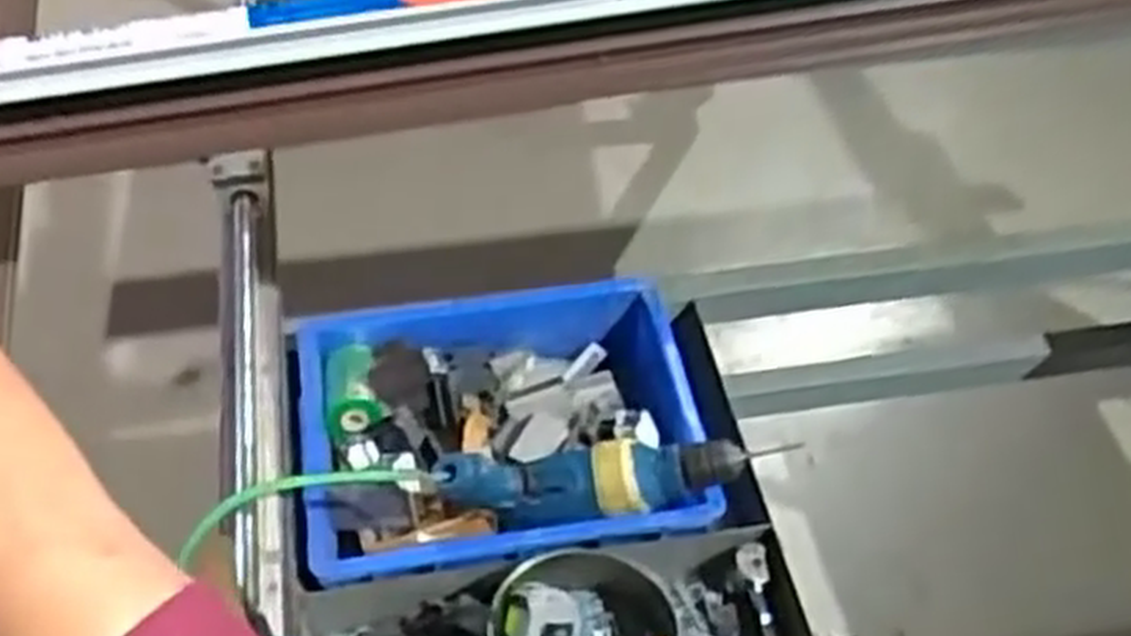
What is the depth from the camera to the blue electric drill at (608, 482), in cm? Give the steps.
Edge pixels: (436, 494), (750, 461)
Physical size across the line of sight ≈ 25.0 cm
Size in pixels = √((750 − 436)² + (494 − 461)²) = 316 px
Focal length ≈ 1170 px
Distance = focal length × physical size / size in pixels = 1170 × 25.0 / 316 = 92.6 cm
